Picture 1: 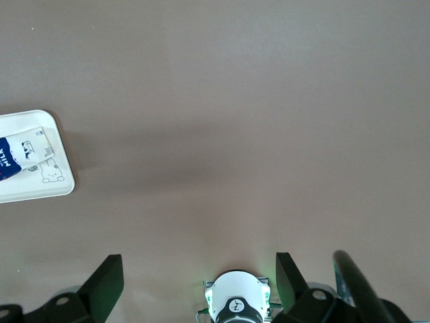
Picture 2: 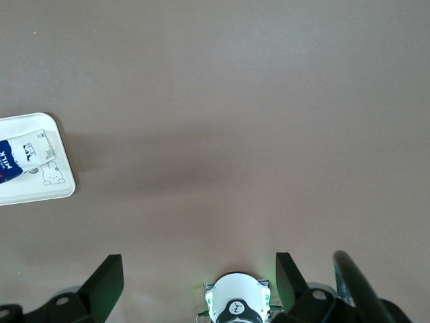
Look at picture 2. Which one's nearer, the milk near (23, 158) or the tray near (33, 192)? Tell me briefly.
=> It's the milk.
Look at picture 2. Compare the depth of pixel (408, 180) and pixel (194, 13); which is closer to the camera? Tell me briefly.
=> Pixel (194, 13), I think.
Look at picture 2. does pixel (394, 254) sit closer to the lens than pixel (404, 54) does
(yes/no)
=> No.
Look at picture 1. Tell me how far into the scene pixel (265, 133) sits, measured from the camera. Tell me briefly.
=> 61.7 centimeters or so.
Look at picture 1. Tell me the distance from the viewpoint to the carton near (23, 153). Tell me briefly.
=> Somewhere near 55.4 centimeters.
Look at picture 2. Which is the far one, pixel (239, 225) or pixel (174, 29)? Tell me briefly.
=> Pixel (239, 225) is the farther one.
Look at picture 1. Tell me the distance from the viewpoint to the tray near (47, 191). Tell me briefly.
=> I'd estimate 67.6 centimeters.
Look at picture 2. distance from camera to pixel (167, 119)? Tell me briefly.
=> Looks like 61.6 centimeters.
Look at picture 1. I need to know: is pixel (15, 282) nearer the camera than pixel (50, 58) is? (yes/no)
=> No.
